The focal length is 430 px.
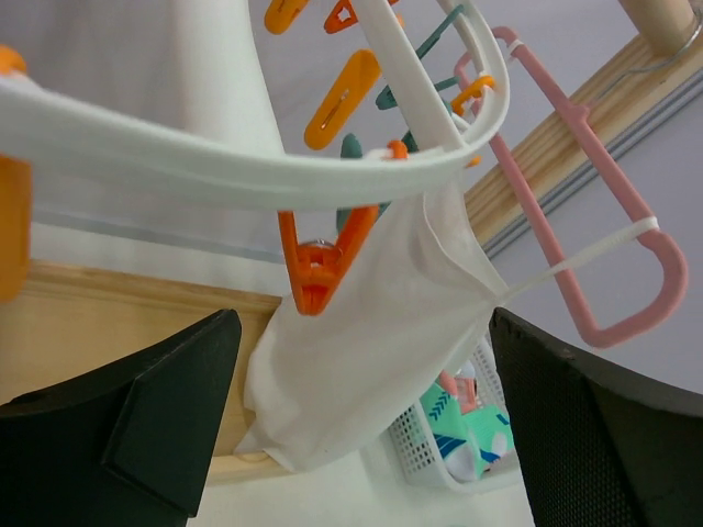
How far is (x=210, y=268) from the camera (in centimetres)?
66.3

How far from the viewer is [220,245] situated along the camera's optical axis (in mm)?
711

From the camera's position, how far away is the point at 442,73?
0.580 metres

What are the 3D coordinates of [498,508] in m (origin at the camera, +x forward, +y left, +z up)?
(0.716, -0.238, -0.413)

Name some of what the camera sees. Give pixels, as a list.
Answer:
- pink hanger (611, 171)

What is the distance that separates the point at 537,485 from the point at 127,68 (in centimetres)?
52.9

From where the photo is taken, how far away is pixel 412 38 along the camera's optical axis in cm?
53.7

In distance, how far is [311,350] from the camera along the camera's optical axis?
0.505 meters

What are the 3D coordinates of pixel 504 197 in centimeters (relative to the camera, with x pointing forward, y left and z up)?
(37.0, -12.8, 5.8)

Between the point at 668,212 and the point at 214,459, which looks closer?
the point at 214,459

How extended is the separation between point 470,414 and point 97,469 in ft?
2.345

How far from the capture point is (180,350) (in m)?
0.104

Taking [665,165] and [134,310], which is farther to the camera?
[665,165]

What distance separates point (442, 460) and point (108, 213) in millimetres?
566

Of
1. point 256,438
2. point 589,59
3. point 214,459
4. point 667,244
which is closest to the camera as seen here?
point 667,244

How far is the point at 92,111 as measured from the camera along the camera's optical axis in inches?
2.96

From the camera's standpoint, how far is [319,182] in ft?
0.334

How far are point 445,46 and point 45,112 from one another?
0.564 meters
